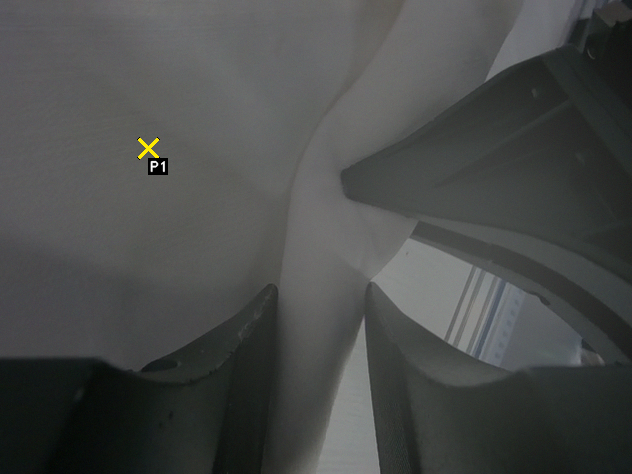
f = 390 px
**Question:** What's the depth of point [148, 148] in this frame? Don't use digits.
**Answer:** eleven centimetres

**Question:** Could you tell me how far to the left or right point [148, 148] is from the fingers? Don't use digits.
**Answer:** left by five centimetres

